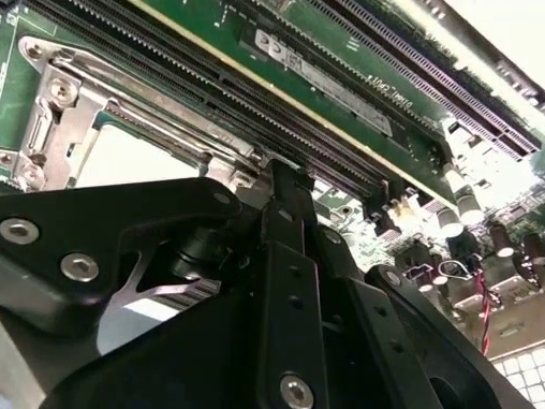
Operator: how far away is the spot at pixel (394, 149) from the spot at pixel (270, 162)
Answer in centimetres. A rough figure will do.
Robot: 4 centimetres
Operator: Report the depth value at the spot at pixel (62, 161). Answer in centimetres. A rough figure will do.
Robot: 16 centimetres
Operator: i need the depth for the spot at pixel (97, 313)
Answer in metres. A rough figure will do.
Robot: 0.07 metres
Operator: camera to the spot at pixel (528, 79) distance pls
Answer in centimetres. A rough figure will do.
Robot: 6 centimetres
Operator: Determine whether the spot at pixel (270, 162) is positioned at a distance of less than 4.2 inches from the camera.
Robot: Nope
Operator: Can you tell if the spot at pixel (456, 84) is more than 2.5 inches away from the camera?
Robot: Yep
